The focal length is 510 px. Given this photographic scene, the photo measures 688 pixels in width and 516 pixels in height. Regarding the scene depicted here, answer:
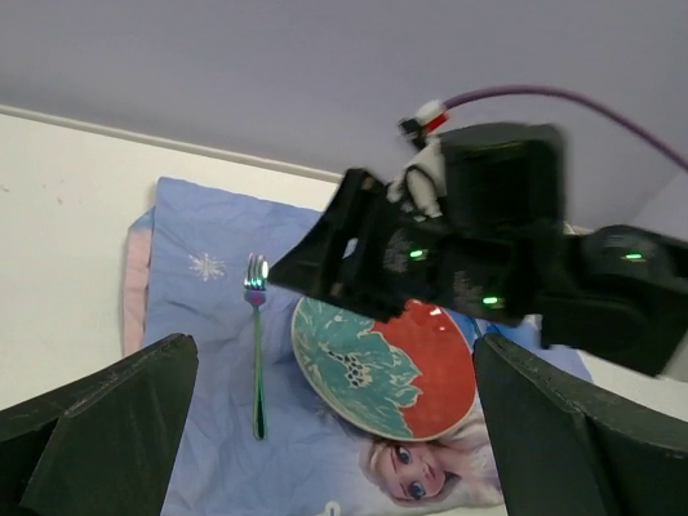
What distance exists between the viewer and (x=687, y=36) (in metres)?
0.72

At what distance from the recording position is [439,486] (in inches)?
17.73

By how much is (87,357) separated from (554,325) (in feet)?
1.22

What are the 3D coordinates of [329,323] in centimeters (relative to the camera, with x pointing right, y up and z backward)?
(-1.5, -7.1, -54.4)

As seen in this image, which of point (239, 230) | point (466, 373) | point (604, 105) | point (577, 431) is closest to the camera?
point (577, 431)

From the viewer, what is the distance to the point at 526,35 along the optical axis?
685 millimetres

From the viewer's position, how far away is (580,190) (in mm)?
919

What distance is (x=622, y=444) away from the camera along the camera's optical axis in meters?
0.07

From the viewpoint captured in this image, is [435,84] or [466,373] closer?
[466,373]

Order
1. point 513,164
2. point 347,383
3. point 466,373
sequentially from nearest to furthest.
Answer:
point 513,164 < point 347,383 < point 466,373

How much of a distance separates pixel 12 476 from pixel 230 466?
1.180 feet

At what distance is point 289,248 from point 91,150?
268 mm

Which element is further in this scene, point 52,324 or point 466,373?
point 466,373

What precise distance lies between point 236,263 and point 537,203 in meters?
0.37

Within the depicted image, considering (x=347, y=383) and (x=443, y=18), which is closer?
(x=347, y=383)

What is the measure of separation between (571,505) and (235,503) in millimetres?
355

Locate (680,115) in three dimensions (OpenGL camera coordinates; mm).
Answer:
(555, 235, -824)

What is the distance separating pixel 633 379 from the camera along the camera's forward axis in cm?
69.1

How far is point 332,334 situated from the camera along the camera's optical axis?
535 millimetres

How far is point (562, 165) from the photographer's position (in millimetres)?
267

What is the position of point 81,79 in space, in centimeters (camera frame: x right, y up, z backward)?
(-32.0, 21.8, -63.1)

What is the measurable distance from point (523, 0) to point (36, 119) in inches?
24.77

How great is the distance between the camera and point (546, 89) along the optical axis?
74.0cm
